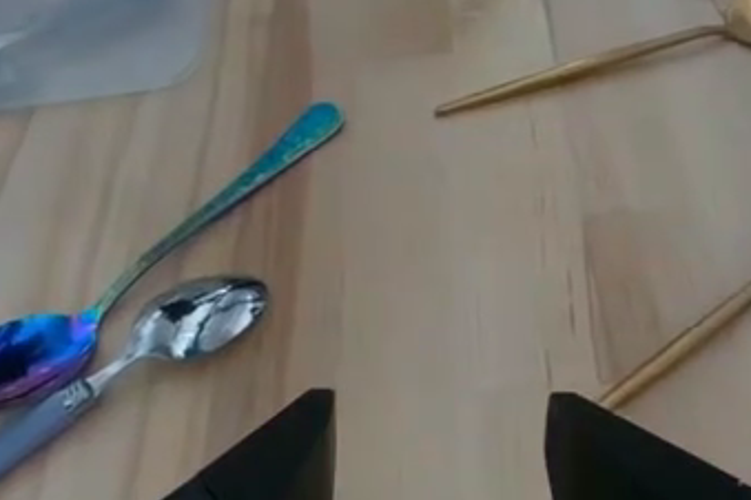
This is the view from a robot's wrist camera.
- If a crop box centered on the lavender-blue handle near (63, 408) were slid until it was centered on the teal handle near (255, 173), would it slide left or right?
= right
- If the column index for the lavender-blue handle near (63, 408) were accidentally copied from the teal handle near (255, 173), would it be too small or too large, with columns numbered left to right?
= too large
